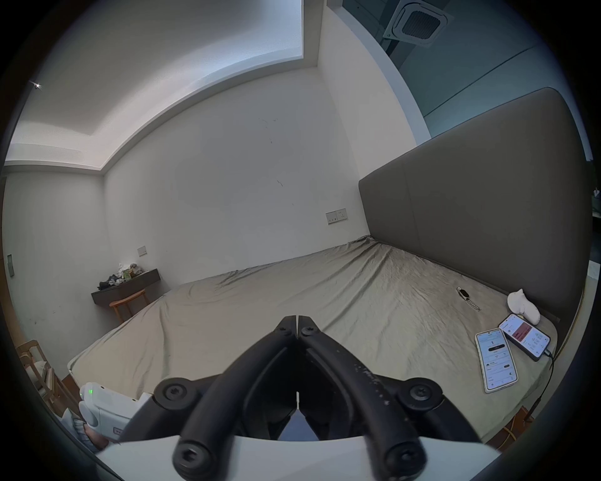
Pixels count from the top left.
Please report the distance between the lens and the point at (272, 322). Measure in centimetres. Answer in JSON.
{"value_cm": 61.2}
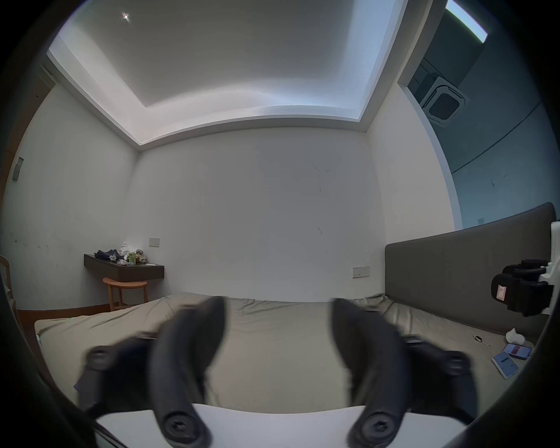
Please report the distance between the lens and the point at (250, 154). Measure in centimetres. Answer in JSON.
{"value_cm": 168.4}
